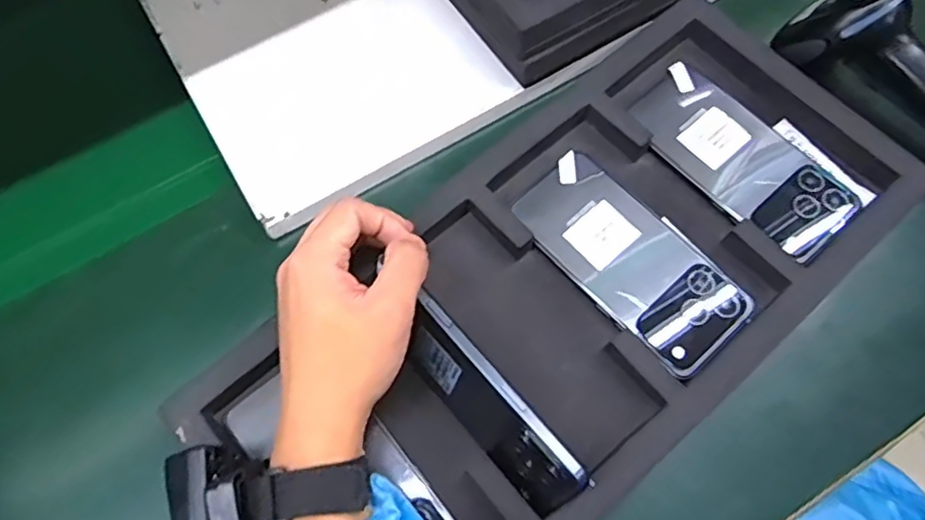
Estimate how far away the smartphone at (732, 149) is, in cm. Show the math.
Edge pixels: (645, 93), (839, 230)
Physical size across the view ≈ 17.0 cm
Size in the image = √((839 − 645)² + (230 − 93)²) = 237 px
Focal length ≈ 620 px
Distance = focal length × physical size / size in the image = 620 × 17.0 / 237 = 44.5 cm
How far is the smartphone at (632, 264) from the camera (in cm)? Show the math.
Edge pixels: (542, 179), (720, 347)
Physical size across the view ≈ 16.5 cm
Size in the image = √((720 − 542)² + (347 − 179)²) = 245 px
Distance = focal length × physical size / size in the image = 620 × 16.5 / 245 = 41.8 cm
